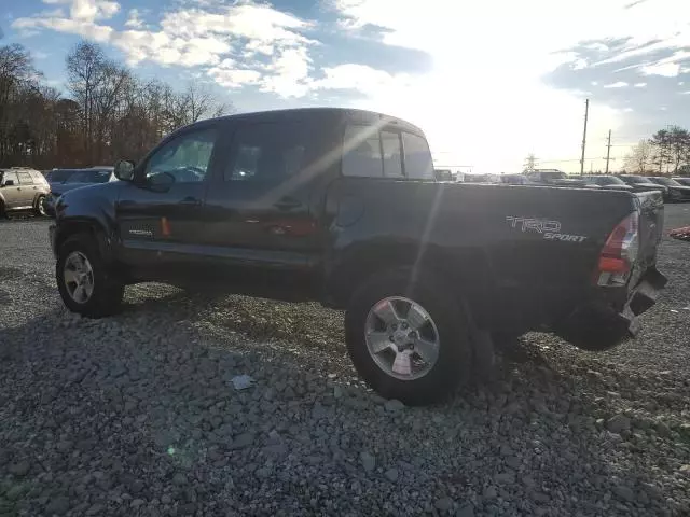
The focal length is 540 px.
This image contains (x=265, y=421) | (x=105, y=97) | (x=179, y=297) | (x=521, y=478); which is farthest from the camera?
(x=105, y=97)

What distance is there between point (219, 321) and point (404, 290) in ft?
8.43

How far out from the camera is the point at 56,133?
205 feet

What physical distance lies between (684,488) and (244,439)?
2322mm

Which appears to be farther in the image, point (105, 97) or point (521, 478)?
point (105, 97)

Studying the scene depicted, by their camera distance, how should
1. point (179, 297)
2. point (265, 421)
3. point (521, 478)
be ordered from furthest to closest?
point (179, 297) → point (265, 421) → point (521, 478)

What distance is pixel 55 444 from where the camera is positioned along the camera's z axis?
305cm

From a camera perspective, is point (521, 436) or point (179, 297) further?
point (179, 297)

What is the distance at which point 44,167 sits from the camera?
60219 millimetres

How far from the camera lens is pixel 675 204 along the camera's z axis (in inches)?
1347

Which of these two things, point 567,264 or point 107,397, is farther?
point 107,397

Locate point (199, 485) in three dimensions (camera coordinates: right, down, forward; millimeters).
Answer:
(-726, 1136, 2689)

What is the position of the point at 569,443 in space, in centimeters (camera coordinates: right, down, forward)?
(130, 107, 311)

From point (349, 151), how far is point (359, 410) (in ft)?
6.19

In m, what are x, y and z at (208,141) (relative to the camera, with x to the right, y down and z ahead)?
(-1.20, -1.03, 4.71)

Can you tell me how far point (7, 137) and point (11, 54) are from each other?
863cm

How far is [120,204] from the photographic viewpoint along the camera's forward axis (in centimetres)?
523

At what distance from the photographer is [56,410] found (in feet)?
11.3

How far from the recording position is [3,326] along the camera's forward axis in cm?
519

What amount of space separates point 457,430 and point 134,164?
407cm

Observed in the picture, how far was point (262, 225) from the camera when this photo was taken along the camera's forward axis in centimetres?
422

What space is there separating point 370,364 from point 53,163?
68.0 m

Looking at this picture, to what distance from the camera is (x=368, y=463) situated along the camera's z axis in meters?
2.88
